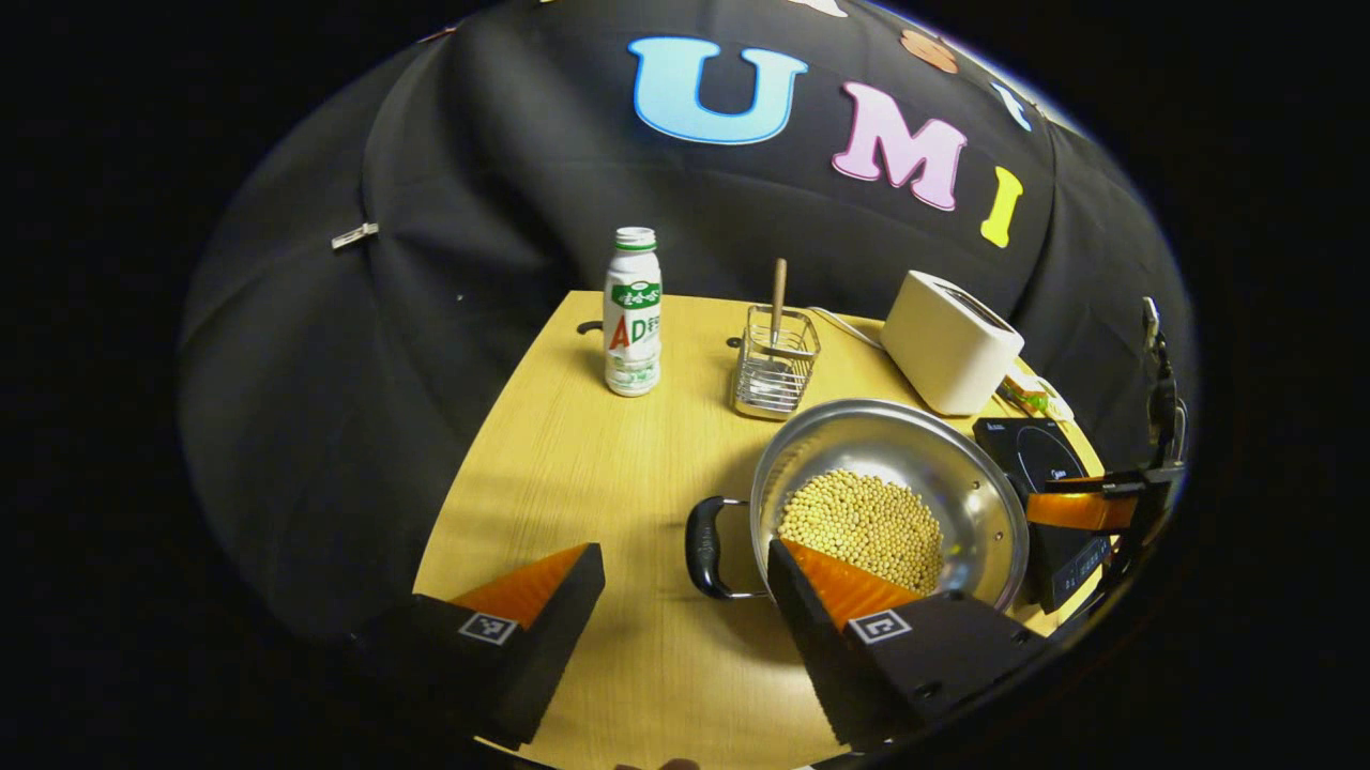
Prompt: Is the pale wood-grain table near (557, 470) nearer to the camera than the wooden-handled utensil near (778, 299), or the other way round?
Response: The pale wood-grain table.

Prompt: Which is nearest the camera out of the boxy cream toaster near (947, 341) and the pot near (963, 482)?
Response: The pot.

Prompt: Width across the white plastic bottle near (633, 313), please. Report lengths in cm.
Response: 5.6 cm.

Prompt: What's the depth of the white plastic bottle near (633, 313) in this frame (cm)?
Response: 31.6 cm.

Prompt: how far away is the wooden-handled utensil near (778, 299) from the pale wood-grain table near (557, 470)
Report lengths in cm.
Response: 31.9 cm.

